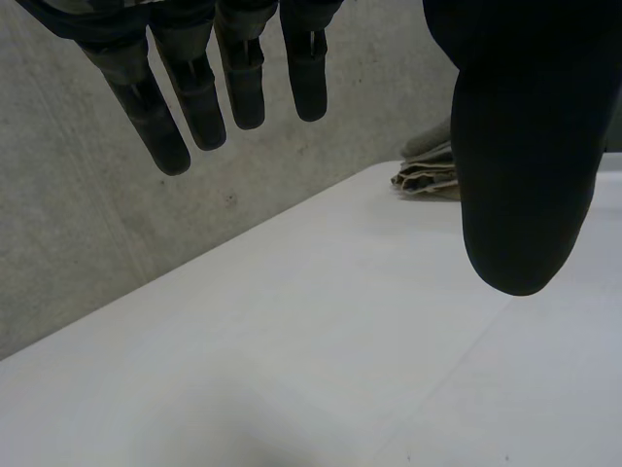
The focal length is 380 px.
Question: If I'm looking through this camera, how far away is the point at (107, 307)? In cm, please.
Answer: 62.9 cm

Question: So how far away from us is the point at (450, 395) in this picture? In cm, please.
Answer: 28.3 cm

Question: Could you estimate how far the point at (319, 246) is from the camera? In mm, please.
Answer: 604 mm

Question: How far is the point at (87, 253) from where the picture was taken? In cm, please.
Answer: 61.6 cm

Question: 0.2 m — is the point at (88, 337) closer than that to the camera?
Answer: nope

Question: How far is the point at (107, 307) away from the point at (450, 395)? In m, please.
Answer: 0.562 m

